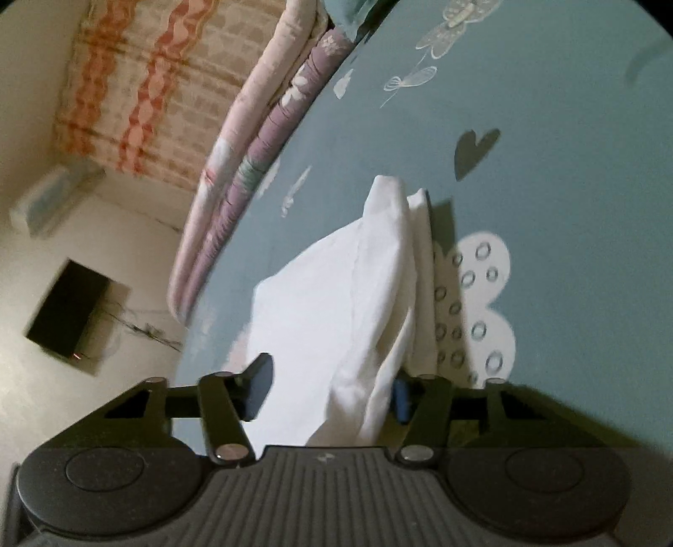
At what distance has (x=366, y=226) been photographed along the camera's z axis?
5.90 inches

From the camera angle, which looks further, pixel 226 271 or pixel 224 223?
pixel 224 223

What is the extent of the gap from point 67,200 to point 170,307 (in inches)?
69.33

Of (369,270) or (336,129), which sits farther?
(336,129)

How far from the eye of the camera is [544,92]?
0.122m

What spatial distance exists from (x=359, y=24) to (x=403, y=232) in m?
0.714

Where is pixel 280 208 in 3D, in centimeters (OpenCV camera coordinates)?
(-8.3, -15.8, 57.8)

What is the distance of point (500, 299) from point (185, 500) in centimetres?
13.6

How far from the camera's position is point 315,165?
0.482 metres

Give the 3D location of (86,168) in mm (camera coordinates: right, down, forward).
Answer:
(-2347, -1216, 2273)

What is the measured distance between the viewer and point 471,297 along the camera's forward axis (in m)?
0.141

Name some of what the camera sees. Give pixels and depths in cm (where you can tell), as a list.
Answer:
- teal bedsheet (547, 176): 11.5 cm
- white garment (337, 303)

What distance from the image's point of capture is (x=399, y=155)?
0.253 metres

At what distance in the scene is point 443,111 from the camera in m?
0.210

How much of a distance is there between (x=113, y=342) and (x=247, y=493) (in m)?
2.269

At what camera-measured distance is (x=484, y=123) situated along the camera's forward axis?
165 mm

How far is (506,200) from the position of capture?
0.449 feet

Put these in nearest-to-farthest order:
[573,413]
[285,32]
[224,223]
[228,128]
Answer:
1. [573,413]
2. [285,32]
3. [228,128]
4. [224,223]
